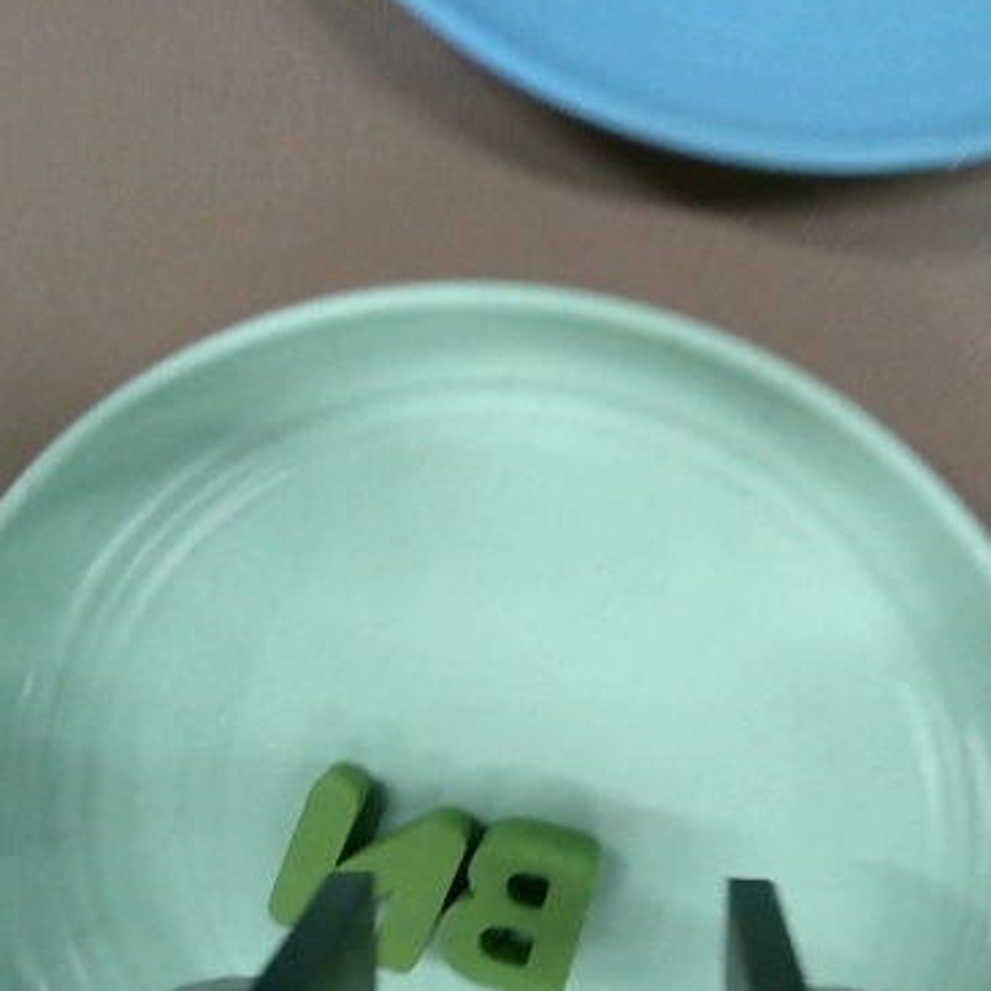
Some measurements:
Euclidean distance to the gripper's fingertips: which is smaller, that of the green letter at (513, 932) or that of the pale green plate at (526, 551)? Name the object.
the green letter
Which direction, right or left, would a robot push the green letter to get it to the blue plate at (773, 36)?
right
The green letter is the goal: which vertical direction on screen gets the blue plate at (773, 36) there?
down
